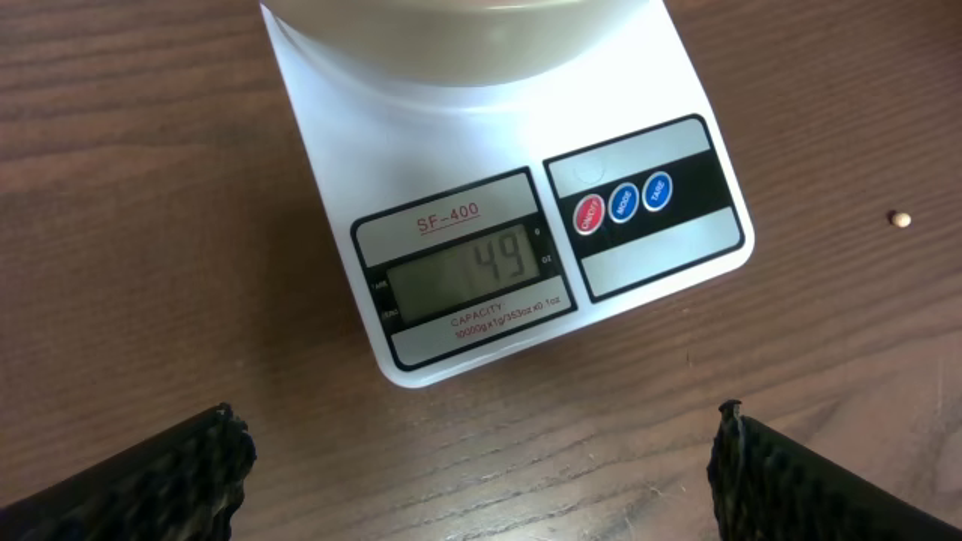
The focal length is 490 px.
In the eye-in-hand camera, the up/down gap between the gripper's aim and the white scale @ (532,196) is 1.9 cm up.
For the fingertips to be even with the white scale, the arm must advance 9.8 cm.
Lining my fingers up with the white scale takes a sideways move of 1.8 cm right.
